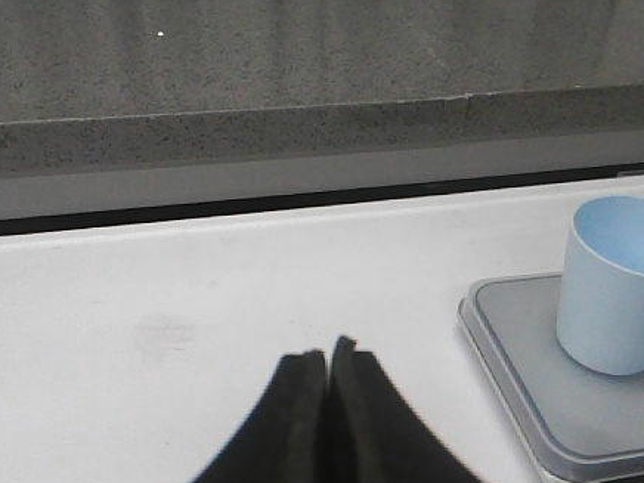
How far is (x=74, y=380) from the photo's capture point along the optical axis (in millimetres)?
451

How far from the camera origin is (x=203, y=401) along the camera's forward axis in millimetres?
441

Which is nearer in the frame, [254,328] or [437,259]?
[254,328]

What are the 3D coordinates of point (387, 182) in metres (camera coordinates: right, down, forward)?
(0.057, -0.052, 0.630)

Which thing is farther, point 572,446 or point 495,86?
point 495,86

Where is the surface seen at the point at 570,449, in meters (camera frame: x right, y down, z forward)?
(0.130, 0.108, 0.380)

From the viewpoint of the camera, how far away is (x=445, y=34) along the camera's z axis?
68.1 centimetres

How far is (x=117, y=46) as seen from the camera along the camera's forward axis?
24.61 inches

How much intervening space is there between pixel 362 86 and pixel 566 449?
321mm

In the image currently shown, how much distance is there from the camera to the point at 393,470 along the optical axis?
8.1cm

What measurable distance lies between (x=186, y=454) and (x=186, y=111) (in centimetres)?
24.9

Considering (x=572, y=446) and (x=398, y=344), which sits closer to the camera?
(x=572, y=446)

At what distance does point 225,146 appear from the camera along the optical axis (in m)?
0.55

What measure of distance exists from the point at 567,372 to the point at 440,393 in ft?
0.25

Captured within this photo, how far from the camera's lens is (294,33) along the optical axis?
67.0 centimetres

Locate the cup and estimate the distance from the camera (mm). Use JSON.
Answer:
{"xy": [628, 285], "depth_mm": 370}

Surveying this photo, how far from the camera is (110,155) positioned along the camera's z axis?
0.54 metres

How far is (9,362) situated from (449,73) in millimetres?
401
